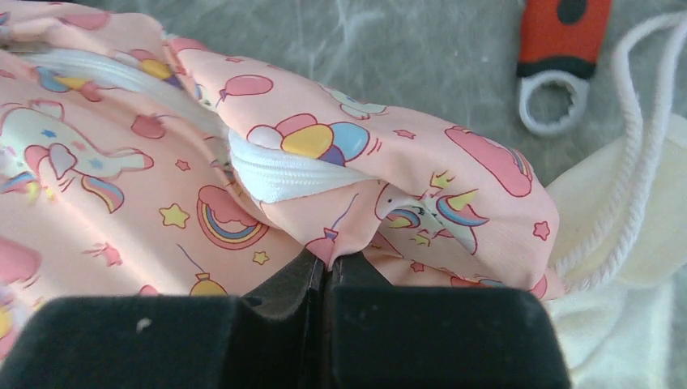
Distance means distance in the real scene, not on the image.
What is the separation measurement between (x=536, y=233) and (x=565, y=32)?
10.6 centimetres

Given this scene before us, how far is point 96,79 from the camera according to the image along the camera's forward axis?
0.175 metres

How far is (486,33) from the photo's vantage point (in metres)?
0.174

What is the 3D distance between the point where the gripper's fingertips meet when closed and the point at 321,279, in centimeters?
5.7

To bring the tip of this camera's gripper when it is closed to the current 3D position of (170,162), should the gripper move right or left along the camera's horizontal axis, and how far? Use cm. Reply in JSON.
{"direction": "left", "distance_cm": 7.8}

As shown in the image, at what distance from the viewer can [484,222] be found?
0.106m

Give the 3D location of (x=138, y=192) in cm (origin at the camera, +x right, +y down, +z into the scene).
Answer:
(-9.4, 0.0, 15.5)

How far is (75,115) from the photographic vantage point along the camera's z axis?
16.7 centimetres

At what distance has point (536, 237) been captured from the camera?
10.6cm

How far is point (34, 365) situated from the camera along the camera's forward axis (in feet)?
0.097

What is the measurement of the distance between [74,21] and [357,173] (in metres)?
0.182

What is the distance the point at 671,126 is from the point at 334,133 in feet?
0.533

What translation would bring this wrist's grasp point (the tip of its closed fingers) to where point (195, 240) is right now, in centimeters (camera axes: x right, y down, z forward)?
(-6.0, 0.2, 0.1)

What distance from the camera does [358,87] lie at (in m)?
0.190

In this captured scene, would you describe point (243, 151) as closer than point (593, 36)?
Yes

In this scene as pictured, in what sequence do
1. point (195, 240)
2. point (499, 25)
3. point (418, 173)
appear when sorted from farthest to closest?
point (499, 25), point (195, 240), point (418, 173)

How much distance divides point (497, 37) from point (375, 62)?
61 mm

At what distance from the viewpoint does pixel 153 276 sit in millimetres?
146

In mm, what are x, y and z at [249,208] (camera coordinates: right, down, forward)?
(-45, 7, 155)

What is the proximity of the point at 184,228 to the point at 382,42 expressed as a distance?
133 millimetres

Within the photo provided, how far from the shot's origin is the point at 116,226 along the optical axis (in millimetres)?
149

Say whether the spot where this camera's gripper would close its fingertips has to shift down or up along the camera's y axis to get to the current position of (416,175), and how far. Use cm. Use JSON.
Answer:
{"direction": "up", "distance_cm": 2.4}

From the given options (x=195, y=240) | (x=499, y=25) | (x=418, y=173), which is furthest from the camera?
(x=499, y=25)

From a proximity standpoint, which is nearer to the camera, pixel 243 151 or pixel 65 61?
pixel 243 151

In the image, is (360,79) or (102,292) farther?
(360,79)

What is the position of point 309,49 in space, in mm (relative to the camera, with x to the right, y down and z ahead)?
(-22, -78, 191)

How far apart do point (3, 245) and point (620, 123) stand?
11.57 inches
